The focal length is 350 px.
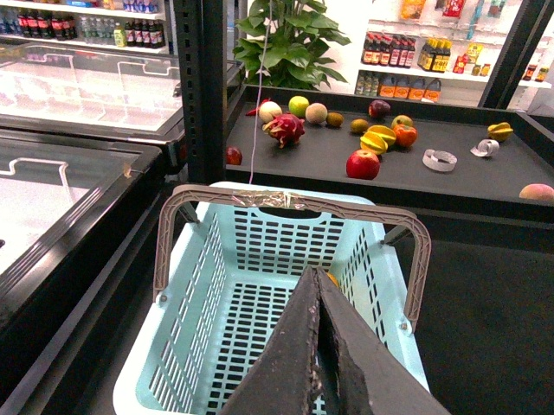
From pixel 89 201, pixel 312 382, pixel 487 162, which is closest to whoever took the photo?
pixel 312 382

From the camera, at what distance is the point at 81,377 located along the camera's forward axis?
46.7cm

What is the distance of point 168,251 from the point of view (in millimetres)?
378

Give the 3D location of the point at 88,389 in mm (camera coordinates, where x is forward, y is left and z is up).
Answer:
(478, 263, -248)

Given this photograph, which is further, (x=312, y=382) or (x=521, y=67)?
(x=521, y=67)

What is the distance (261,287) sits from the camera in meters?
0.668

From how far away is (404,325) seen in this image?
384 millimetres

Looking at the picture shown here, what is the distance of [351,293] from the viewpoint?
1.884 feet

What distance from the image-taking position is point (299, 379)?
0.200 feet

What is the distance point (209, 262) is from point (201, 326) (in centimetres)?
9.9

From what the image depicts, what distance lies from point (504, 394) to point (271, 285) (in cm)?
42.2

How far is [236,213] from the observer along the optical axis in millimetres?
615

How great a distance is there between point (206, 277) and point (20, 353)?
0.244m

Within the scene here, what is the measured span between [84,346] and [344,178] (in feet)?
2.241

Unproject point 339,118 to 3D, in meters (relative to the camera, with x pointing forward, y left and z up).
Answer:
(1.358, -0.246, 0.371)

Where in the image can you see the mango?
(333, 278)

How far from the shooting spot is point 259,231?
0.633m

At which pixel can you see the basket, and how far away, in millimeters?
(260, 243), 648 millimeters

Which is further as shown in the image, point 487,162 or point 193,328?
point 487,162
